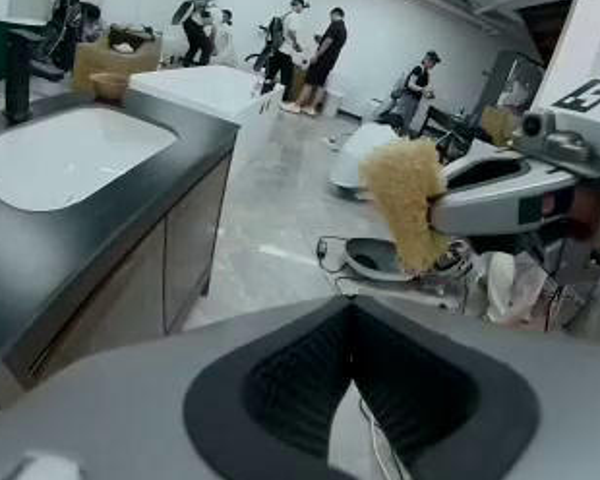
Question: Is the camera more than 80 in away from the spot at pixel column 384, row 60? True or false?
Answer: true

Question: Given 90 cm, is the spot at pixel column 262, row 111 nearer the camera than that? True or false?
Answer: false

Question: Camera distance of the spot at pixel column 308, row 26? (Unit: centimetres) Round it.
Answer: 377 cm

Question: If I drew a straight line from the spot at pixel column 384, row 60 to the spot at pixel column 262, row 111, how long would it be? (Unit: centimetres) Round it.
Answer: 304 cm

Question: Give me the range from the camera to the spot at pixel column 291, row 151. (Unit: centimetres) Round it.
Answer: 286 cm

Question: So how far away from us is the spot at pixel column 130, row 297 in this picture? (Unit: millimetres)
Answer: 486 mm

